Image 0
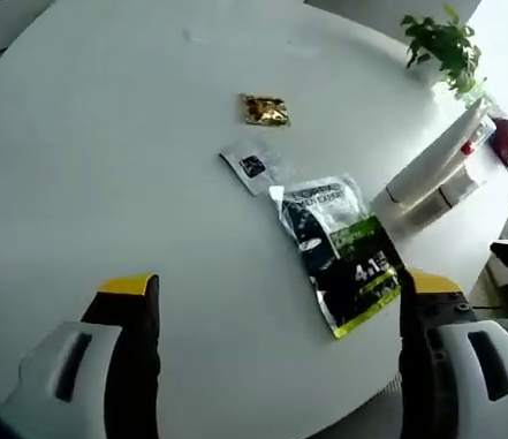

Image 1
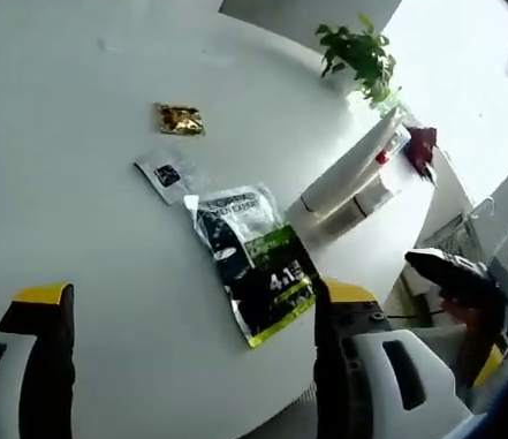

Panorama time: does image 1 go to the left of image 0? No.
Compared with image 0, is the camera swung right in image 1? Yes.
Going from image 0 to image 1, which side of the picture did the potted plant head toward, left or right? Left.
